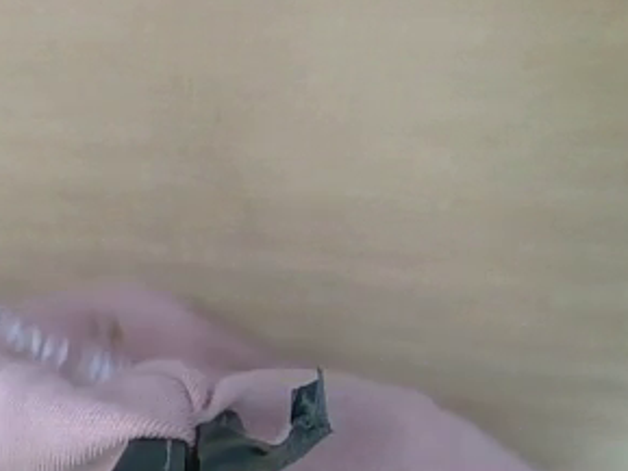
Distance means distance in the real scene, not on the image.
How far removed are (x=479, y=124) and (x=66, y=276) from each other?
225mm

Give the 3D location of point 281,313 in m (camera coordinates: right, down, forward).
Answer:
(-0.017, 0.039, 0.424)

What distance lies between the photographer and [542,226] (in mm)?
414

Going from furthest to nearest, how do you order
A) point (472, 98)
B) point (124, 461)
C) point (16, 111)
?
point (16, 111), point (472, 98), point (124, 461)

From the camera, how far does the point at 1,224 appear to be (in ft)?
1.511

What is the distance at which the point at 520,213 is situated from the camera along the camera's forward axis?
41.7 cm

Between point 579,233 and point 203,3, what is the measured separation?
0.228 m

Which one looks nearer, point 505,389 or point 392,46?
point 505,389

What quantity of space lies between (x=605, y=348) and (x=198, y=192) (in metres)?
0.210

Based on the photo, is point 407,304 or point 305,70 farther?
point 305,70

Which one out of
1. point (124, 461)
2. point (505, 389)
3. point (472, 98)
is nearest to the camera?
point (124, 461)

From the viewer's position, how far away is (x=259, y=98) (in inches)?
17.81

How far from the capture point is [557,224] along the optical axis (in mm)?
413

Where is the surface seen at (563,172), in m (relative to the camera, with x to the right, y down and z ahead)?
(0.115, -0.028, 0.418)

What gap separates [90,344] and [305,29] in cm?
19.7

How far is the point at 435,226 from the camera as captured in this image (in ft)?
1.384

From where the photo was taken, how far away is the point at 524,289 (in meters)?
0.408

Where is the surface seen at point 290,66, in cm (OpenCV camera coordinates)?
(-1.4, -8.7, 45.4)

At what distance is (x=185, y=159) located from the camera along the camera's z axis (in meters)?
0.451

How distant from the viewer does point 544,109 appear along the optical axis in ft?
1.400

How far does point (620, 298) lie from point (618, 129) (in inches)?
3.12

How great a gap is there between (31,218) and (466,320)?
9.33 inches

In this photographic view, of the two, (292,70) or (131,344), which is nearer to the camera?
(131,344)
